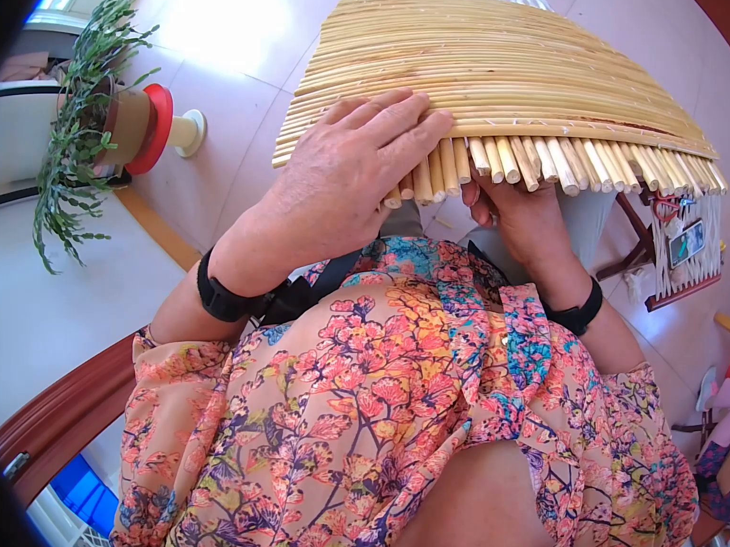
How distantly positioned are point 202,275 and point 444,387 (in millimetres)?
185

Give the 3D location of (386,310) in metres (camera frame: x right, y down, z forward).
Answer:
(0.013, 0.023, 0.181)

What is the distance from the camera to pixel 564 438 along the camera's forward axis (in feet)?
0.406

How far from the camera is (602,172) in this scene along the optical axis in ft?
0.465

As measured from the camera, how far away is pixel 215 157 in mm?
896

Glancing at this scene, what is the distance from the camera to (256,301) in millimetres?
220

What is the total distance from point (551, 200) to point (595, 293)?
0.113 meters

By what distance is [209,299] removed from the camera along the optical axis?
0.199m

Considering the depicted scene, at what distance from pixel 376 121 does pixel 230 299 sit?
0.156 m

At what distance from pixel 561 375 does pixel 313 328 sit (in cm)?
16.6

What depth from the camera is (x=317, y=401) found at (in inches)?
5.53

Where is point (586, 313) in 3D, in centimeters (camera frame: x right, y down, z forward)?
(20.8, 4.0, 21.6)

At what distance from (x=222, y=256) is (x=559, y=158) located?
0.789ft

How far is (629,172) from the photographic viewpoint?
13.4cm

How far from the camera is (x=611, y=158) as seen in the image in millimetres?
142

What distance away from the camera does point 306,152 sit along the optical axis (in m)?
0.163

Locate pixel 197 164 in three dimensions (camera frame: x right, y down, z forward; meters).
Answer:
(-0.606, -0.374, 0.860)
